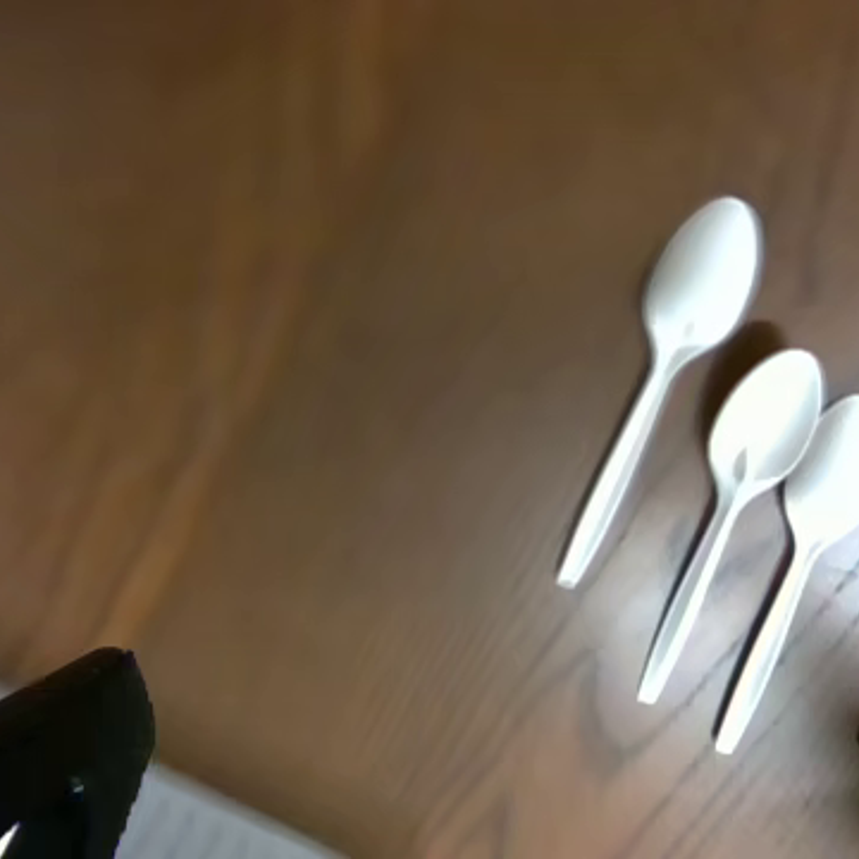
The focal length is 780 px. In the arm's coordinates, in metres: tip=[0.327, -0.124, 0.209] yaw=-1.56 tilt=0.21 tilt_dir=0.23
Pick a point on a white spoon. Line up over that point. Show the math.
White spoon: at (767, 421)
Going straight down, the gripper lands at: (524, 389)
Offset right in the image ≈ 0.096 m
Offset up in the image ≈ -0.010 m
Image right, in the arm's axes = (cos(yaw), sin(yaw)) = (cos(-1.56), sin(-1.56)) = (0.011, -1.000)
Image up, in the arm's axes = (-sin(yaw), cos(yaw)) = (1.000, 0.011)
Move = offset right × image right + offset up × image up = 0.096 × (0.011, -1.000) + (-0.010) × (1.000, 0.011) = (-0.009, -0.096) m
Target = tip + move = (0.327, -0.124) + (-0.009, -0.096) = (0.318, -0.220) m
Length of the move = √((-0.009)² + (-0.096)²) = 0.096 m
Lined up to begin with (within 0.02 m)? 0.096 ≥ 0.02, so no
